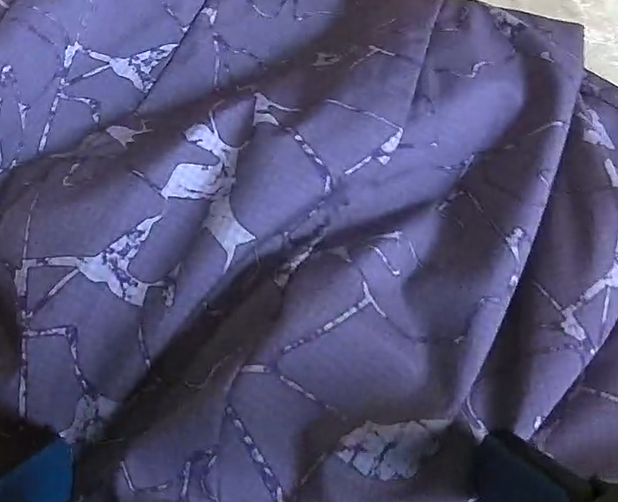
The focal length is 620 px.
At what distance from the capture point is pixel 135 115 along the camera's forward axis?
0.220 meters

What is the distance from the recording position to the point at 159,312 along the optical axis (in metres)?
0.164

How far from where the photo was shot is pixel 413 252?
17.6 cm

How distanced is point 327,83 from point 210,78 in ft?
0.170

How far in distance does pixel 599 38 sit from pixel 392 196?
198 mm

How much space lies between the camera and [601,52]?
28.9 cm

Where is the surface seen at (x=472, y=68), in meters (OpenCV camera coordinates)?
(0.058, -0.066, 0.211)

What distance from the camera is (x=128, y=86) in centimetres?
22.9

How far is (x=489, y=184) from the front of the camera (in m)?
0.190

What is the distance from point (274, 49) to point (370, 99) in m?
0.060

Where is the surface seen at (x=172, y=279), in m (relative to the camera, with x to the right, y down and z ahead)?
(-0.038, 0.008, 0.170)

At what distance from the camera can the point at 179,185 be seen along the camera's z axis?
182 mm

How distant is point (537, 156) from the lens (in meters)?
0.190

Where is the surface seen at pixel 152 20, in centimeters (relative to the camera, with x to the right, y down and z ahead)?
(-6.3, -9.6, 24.0)

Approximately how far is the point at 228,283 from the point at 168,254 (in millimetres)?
20

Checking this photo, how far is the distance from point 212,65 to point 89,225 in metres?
0.096

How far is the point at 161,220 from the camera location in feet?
0.580

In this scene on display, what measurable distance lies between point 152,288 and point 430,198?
0.088 meters
